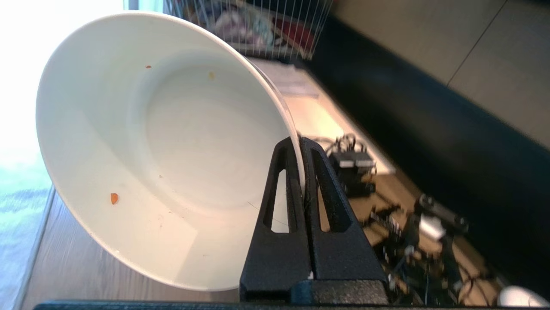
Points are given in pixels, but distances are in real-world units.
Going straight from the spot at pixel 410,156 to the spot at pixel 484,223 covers 23.9 centimetres.
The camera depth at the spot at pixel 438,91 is 67.3 centimetres.
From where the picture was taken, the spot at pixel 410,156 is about 77.3 centimetres away.
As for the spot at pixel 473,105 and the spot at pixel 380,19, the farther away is the spot at pixel 380,19.
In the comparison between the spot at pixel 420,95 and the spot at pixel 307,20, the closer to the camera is the spot at pixel 420,95.
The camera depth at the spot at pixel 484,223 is 60.5 centimetres.
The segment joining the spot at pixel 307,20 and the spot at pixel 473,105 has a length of 58.3 centimetres.
